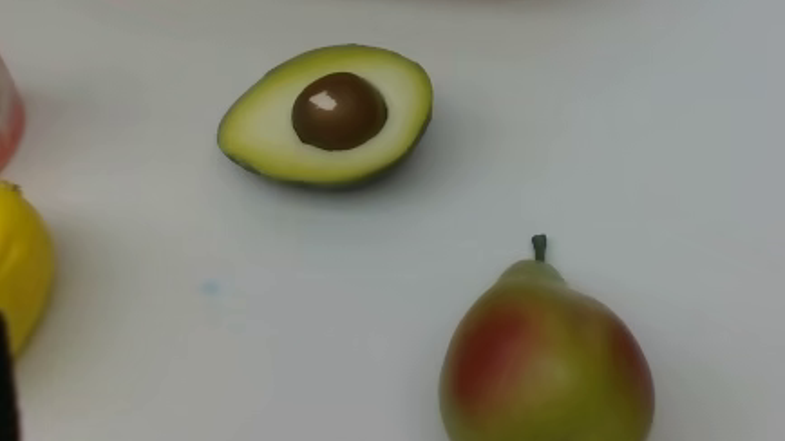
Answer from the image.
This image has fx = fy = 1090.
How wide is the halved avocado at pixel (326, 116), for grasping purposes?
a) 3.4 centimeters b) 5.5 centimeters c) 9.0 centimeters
c) 9.0 centimeters

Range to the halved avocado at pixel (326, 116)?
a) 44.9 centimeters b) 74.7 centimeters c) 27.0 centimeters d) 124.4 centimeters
a) 44.9 centimeters

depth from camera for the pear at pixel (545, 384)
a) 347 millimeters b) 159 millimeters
a) 347 millimeters

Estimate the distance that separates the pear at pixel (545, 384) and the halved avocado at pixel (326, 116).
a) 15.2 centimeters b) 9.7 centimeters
a) 15.2 centimeters

